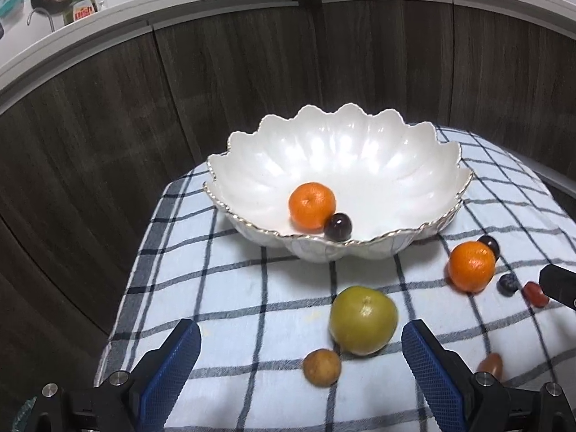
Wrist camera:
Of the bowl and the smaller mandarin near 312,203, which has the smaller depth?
smaller mandarin
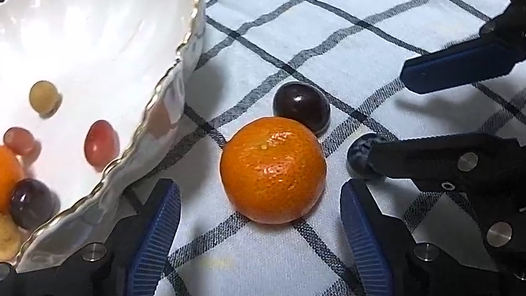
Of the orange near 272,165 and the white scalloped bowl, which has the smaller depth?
orange
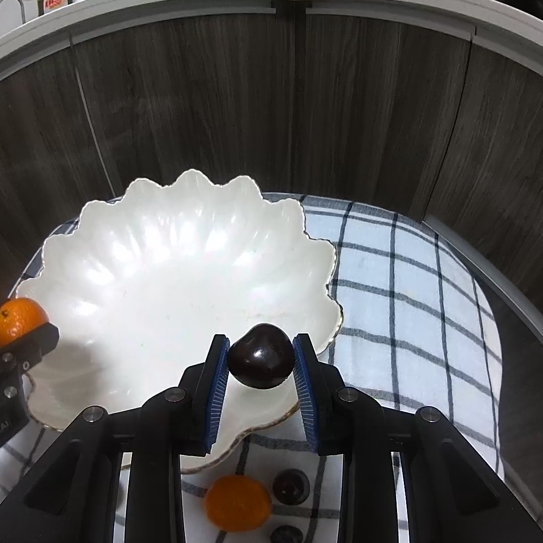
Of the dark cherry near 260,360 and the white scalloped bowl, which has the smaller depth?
dark cherry
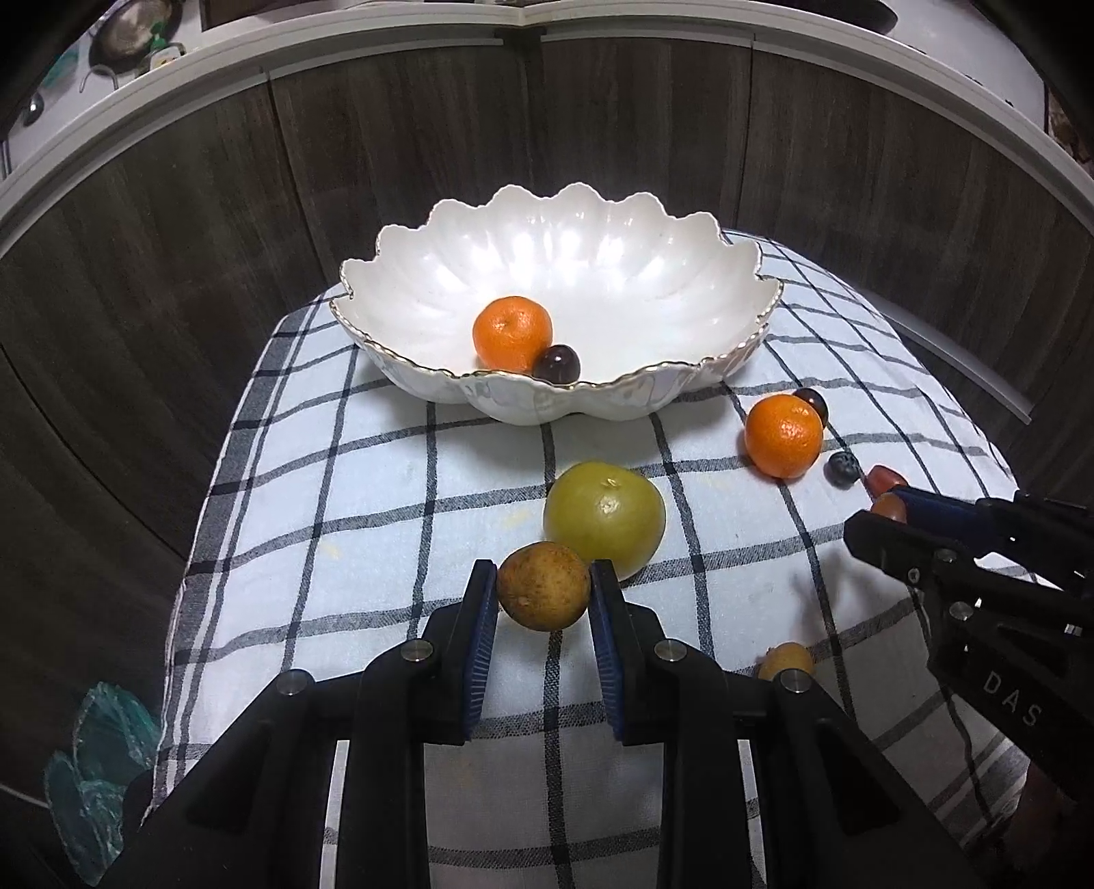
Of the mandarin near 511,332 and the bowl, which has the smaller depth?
mandarin
